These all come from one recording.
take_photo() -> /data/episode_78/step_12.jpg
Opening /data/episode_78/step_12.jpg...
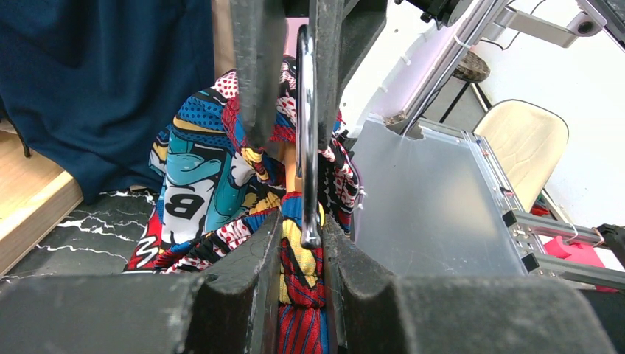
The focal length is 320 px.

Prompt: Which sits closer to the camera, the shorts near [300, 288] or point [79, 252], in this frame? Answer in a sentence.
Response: In the depth comparison of the shorts near [300, 288] and point [79, 252], the closer one is the shorts near [300, 288].

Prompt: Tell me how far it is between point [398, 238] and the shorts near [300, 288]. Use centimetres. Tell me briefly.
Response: Point [398, 238] and the shorts near [300, 288] are 51.5 cm apart.

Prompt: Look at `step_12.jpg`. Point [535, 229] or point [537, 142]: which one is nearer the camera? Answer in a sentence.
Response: Of point [535, 229] and point [537, 142], the camera is closer to point [535, 229].

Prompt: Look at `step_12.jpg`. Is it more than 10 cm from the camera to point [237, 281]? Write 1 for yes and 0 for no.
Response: 0

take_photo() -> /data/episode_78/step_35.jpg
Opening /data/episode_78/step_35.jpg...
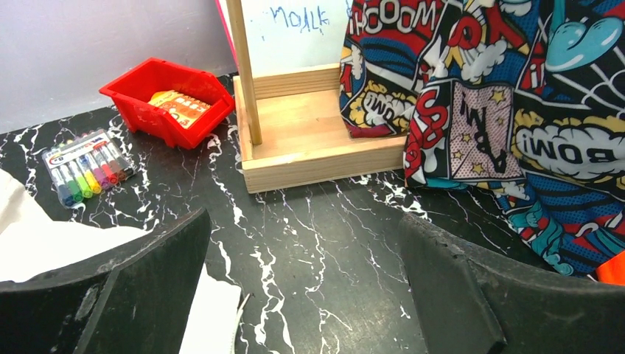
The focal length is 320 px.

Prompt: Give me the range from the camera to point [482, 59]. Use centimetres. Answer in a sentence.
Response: In this image, the depth of point [482, 59] is roughly 35.0 cm.

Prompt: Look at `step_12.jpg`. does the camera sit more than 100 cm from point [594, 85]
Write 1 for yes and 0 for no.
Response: 1

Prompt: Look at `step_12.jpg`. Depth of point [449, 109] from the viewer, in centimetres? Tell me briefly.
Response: In camera coordinates, point [449, 109] has a depth of 173.4 cm.

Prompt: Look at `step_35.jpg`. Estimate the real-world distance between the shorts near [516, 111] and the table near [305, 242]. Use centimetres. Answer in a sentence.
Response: The distance of the shorts near [516, 111] from the table near [305, 242] is about 28.9 cm.

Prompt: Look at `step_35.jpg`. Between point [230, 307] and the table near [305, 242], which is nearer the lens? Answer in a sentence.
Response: Between the table near [305, 242] and point [230, 307], the lens is nearest to point [230, 307].

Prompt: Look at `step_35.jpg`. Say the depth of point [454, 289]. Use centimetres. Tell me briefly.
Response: The depth of point [454, 289] is 9.3 cm.

